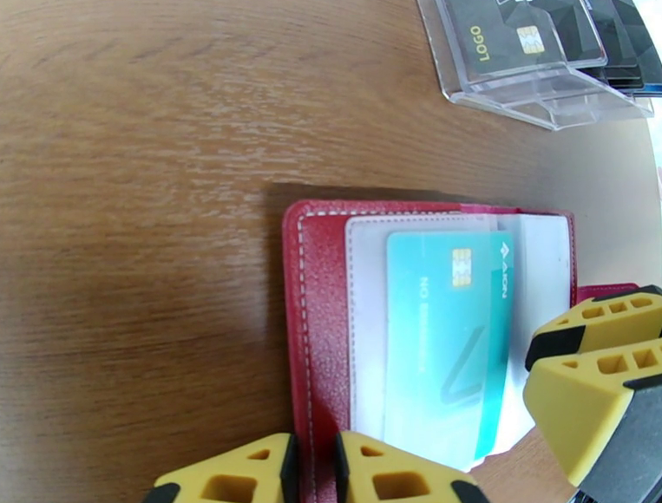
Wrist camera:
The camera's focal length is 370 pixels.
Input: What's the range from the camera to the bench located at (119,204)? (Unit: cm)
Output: 6.8 cm
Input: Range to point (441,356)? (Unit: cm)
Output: 10.1 cm
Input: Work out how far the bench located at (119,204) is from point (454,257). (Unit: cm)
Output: 9.0 cm
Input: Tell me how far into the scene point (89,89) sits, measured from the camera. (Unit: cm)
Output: 6.3 cm
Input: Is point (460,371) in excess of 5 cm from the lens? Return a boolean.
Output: true
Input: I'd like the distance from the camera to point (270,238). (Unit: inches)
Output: 3.3 in
